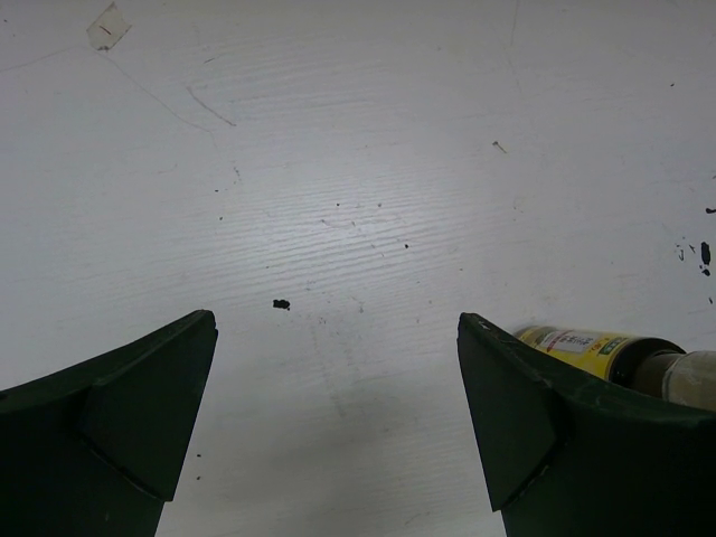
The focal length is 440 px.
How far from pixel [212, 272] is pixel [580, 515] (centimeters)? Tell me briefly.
Close to 23.6 centimeters.

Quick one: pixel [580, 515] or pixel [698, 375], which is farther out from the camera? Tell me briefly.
Pixel [698, 375] is the more distant one.

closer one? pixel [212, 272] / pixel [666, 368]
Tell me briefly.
pixel [666, 368]

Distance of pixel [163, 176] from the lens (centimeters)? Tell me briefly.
27.4 centimeters or so.

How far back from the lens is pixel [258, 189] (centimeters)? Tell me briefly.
The camera is 27.7 centimeters from pixel [258, 189].

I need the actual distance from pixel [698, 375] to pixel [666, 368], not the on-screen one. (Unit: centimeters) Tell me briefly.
It's about 1.5 centimeters.

